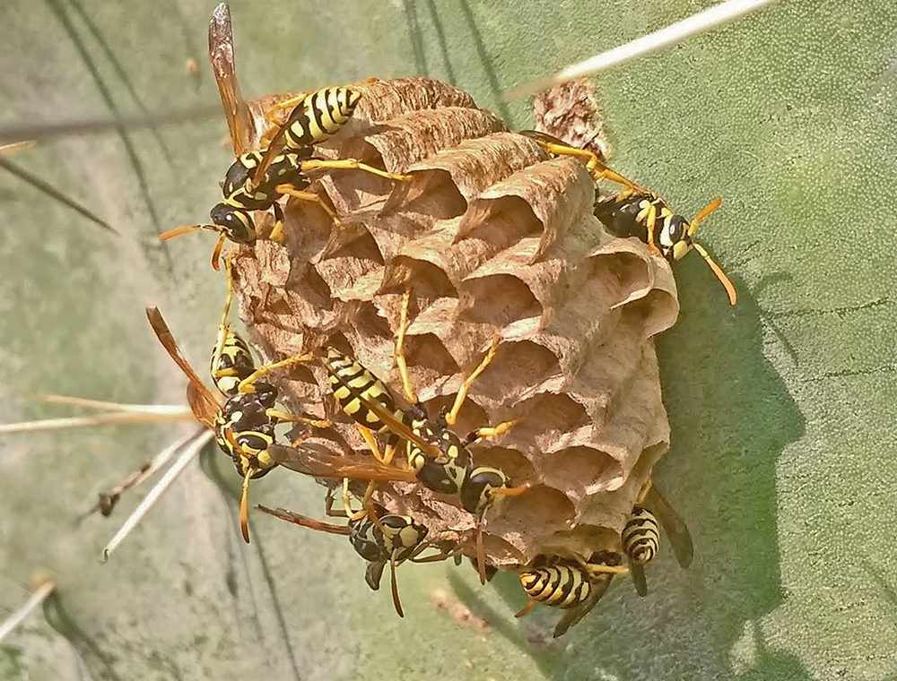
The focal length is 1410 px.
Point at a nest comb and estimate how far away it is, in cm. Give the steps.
Location: (467, 297)
Endpoints: (338, 135), (629, 512)
Size in pixels = sqrt((629 - 338)^2 + (512 - 135)^2) = 476 px
Actual size ≈ 4.0 cm
Distance = focal length * actual size / size in pixels = 1410 * 4.0 / 476 = 11.8 cm
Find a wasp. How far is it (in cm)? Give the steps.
Location: (446, 444)
Endpoints: (403, 297), (483, 581)
Size in pixels = sqrt((483 - 403)^2 + (581 - 297)^2) = 295 px
Actual size ≈ 2.4 cm
Distance = focal length * actual size / size in pixels = 1410 * 2.4 / 295 = 11.5 cm
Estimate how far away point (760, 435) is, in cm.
13.4
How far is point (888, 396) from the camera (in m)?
0.129
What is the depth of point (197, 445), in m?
0.165
